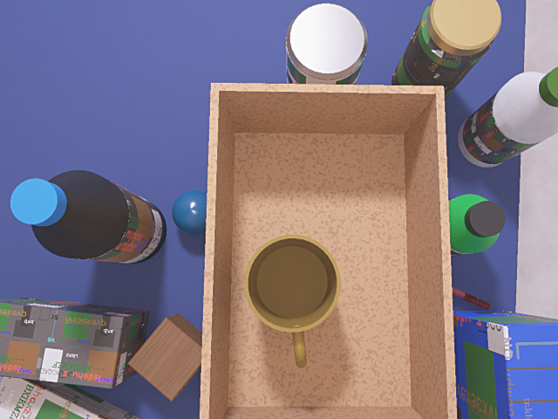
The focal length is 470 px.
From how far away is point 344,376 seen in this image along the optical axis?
0.481 metres

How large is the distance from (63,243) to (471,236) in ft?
1.075

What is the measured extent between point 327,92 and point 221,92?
0.091 meters

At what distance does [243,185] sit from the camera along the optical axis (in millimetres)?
512

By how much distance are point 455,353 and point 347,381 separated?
0.371 ft

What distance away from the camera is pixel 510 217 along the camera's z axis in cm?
50.2

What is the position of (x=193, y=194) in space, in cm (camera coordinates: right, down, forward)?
(-8.5, -1.5, 47.4)

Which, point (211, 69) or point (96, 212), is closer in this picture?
point (96, 212)

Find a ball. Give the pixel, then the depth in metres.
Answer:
(191, 212), 0.465 metres

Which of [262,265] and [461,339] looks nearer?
[461,339]

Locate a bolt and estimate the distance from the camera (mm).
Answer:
[470,298], 482 mm

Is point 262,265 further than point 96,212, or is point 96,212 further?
point 262,265

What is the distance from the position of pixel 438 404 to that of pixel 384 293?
0.130 meters

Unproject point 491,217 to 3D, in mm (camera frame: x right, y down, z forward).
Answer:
(177, 7, 385)

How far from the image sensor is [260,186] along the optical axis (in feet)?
1.676

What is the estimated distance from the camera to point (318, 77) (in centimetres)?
41.8

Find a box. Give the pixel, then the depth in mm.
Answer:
(57, 341), 418 mm

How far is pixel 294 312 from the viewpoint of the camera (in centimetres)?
48.7

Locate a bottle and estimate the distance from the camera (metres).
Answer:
[90, 218], 0.350 metres

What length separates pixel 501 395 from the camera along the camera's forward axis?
0.338 meters

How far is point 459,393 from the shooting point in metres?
0.427
